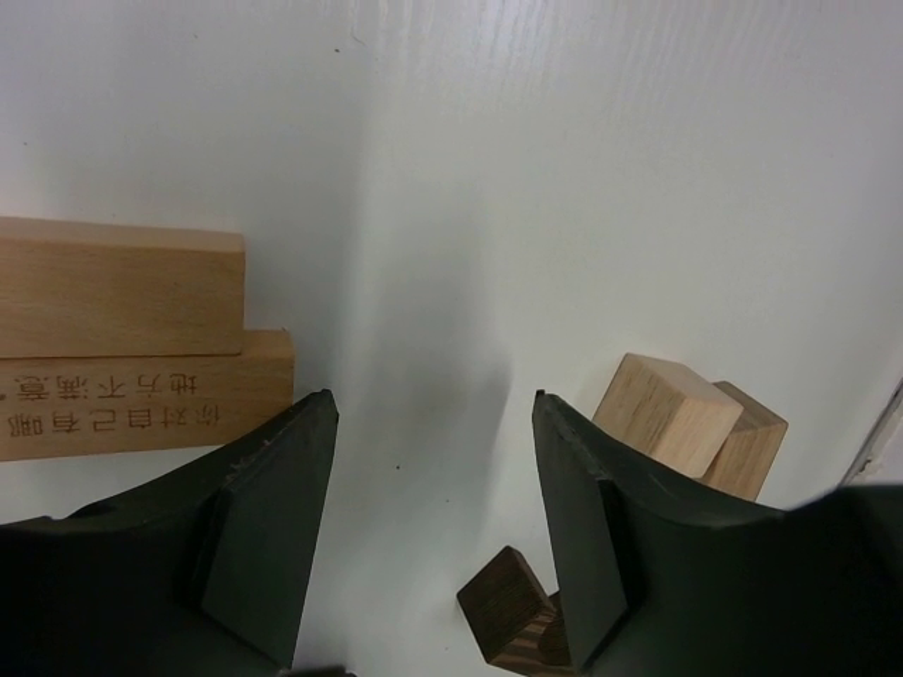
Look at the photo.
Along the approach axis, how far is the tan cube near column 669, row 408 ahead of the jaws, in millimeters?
11mm.
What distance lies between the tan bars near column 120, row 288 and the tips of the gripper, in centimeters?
About 7.8cm.
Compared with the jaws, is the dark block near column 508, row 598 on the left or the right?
Right, that's it.
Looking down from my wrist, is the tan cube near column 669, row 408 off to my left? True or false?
False.
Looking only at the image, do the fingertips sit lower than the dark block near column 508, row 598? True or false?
False.
